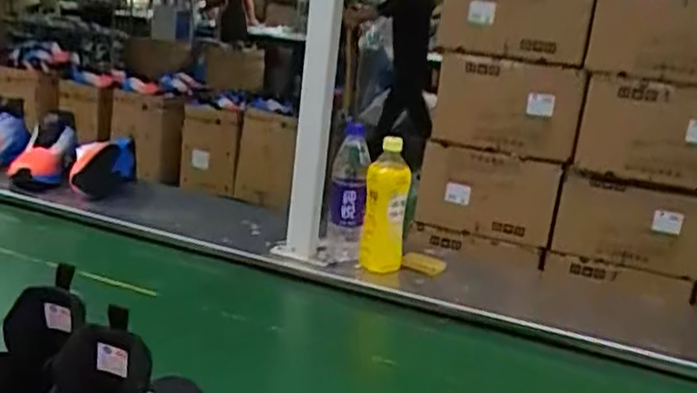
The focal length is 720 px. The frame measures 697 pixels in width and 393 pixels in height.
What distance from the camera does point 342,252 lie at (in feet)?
3.833

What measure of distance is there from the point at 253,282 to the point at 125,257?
221 mm

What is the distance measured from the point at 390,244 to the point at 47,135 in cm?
70.9

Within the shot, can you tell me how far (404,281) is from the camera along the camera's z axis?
1197 mm

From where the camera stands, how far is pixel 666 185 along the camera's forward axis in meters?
2.289

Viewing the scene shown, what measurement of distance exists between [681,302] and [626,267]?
27.0 centimetres

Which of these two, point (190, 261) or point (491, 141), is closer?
point (190, 261)

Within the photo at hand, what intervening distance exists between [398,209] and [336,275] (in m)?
0.151

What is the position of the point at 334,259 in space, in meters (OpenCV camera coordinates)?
(-0.023, 0.102, 1.162)

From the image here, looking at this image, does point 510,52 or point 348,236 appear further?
point 510,52

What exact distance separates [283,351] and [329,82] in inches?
16.00

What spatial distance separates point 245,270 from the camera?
115.6 cm

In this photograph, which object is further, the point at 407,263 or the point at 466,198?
the point at 466,198

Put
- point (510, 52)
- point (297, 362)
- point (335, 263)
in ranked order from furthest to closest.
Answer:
point (510, 52)
point (335, 263)
point (297, 362)

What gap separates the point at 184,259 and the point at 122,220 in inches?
6.23

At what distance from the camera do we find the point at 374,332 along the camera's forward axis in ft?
3.502

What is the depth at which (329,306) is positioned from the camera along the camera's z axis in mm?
1070

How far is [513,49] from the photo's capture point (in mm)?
2340

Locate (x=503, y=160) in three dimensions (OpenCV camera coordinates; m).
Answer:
(0.536, -0.122, 2.478)

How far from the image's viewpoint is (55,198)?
1.285 meters

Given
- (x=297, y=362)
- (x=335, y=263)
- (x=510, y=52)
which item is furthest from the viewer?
(x=510, y=52)

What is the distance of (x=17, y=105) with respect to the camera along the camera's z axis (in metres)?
1.406

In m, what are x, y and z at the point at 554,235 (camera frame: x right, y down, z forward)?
(0.718, 0.137, 2.503)
